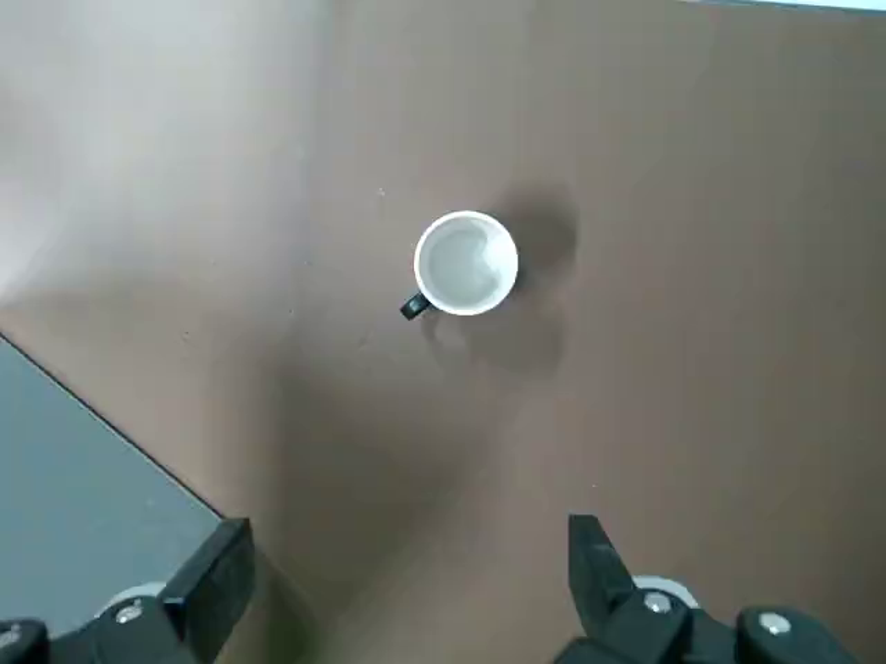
Give the straight-line distance between the black handle and the tool tip.
a) 57 millimeters
b) 198 millimeters
c) 368 millimeters
d) 107 millimeters
Answer: c)
Give the straight-line distance between the white mug and the tool tip.
a) 439 millimeters
b) 2066 millimeters
c) 953 millimeters
Answer: a)
